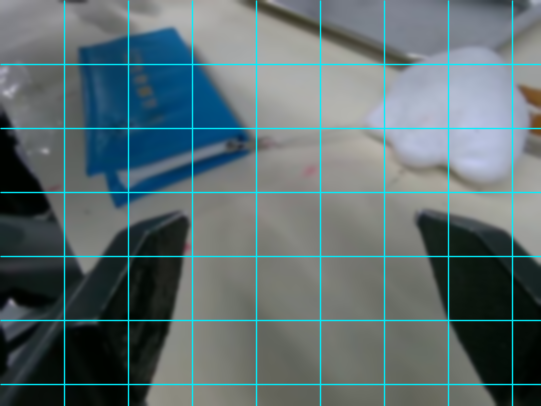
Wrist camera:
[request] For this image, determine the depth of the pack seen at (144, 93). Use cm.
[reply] 22.5
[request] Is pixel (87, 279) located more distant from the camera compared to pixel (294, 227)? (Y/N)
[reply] N
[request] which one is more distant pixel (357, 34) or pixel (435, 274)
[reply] pixel (357, 34)
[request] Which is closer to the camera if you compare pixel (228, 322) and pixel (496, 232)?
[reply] pixel (496, 232)
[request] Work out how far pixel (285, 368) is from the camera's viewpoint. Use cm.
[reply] 12.7
